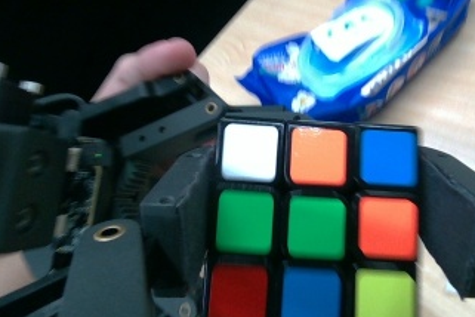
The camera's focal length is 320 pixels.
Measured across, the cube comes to 0.014m.
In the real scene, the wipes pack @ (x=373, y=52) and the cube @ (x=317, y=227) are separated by 0.214m, point to point.
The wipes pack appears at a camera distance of 0.262m.
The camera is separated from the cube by 0.082m.
